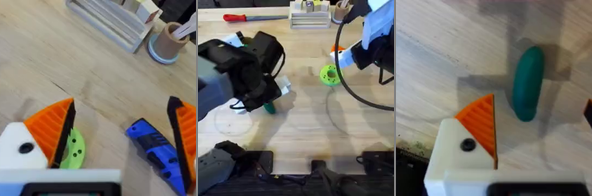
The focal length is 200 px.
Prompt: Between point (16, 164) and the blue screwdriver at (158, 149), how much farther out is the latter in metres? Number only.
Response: 0.200

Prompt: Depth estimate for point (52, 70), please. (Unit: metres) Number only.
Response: 0.374

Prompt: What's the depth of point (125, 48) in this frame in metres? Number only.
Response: 0.433

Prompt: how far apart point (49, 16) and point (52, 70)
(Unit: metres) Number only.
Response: 0.126

